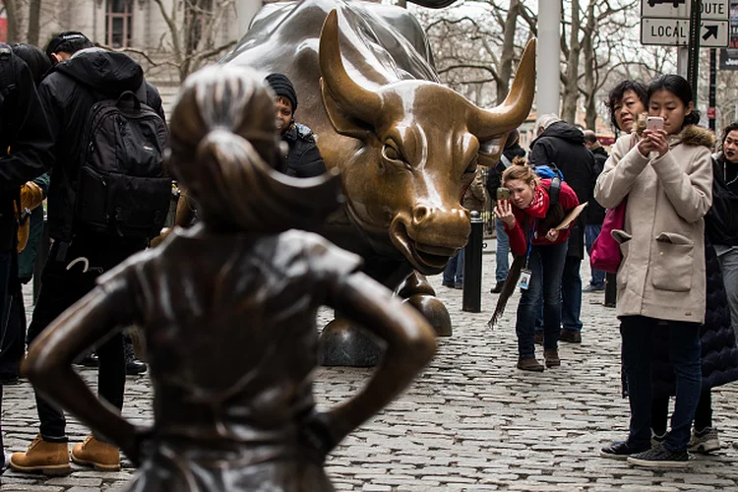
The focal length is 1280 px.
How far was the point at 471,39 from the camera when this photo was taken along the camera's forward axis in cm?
3772

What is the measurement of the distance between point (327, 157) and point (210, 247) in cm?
560

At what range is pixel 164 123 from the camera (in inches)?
235

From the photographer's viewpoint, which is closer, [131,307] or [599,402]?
[131,307]

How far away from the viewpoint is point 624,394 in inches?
265

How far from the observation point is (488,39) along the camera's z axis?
149 ft

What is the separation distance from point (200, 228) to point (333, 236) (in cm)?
559

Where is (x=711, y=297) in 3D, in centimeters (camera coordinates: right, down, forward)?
(171, 26, 636)

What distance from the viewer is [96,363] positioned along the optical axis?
854 cm

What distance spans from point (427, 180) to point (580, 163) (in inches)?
183

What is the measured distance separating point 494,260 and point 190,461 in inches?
703

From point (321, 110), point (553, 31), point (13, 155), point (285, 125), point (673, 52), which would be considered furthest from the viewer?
point (673, 52)

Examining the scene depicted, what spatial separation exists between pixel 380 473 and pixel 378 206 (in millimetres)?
2244

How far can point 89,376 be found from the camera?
831 centimetres

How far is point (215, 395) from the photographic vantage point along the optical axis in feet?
9.02

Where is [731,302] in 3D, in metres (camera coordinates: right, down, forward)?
(2.24, 0.35, 7.89)

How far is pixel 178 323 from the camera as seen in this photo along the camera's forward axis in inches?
110

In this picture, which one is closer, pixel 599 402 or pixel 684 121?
pixel 684 121

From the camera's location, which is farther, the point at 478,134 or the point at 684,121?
the point at 478,134

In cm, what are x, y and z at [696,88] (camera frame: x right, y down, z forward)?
(311, -150, 1215)

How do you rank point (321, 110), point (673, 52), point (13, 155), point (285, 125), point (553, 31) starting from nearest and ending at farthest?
point (13, 155), point (285, 125), point (321, 110), point (553, 31), point (673, 52)

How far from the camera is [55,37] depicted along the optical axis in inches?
323

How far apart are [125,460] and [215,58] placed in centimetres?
4000
